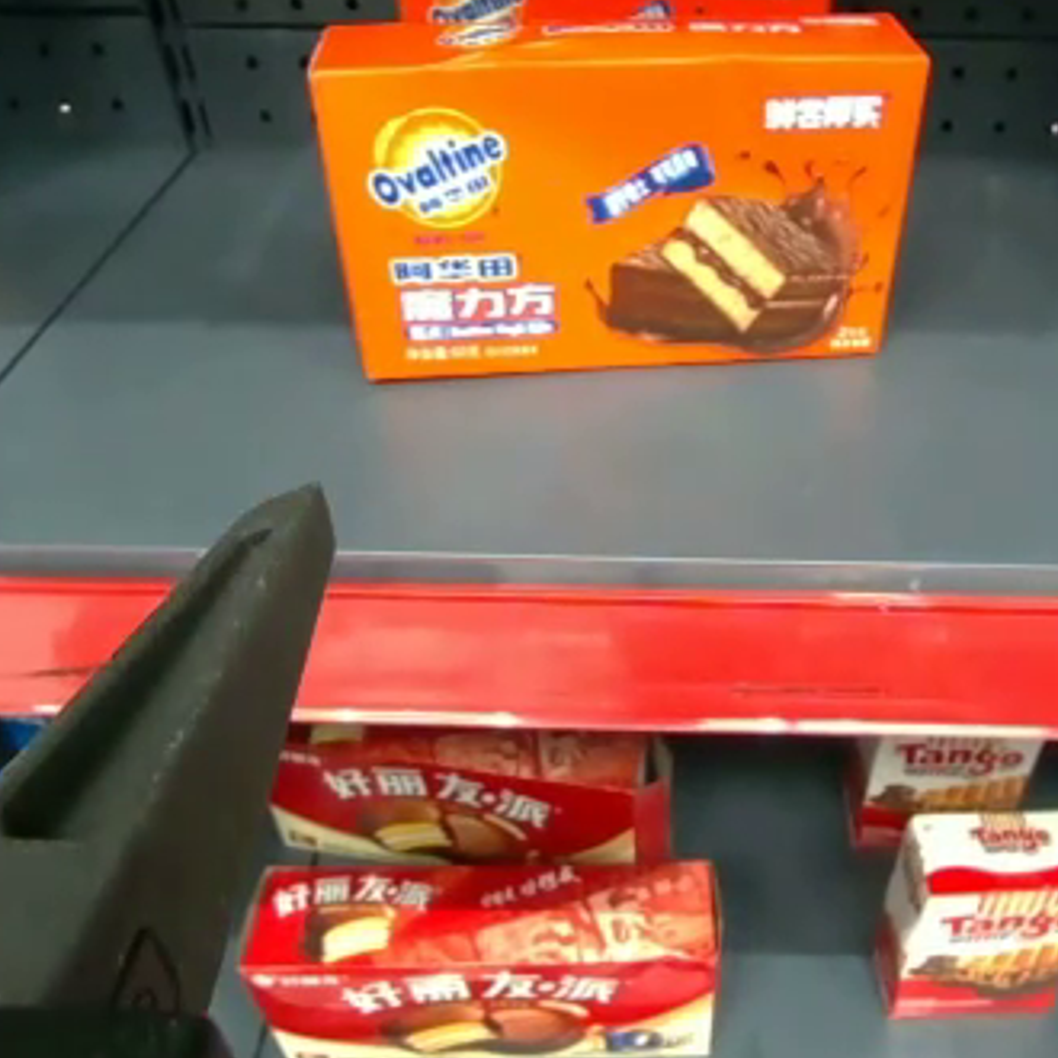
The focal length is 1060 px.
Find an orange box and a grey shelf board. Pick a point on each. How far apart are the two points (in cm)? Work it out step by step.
Orange box: pixel (623, 184), depth ≈ 32.5 cm
Grey shelf board: pixel (950, 463), depth ≈ 33.5 cm
Offset in the image plane ≈ 13.4 cm
Depth offset = 33.5 − 32.5 = 1.0 cm
Straight-line distance = √(offset in the image plane² + depth offset²) = √(13.4² + 1.0²) = 13.4 cm
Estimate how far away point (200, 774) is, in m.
0.087
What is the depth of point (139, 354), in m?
0.368
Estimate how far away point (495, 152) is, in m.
0.311
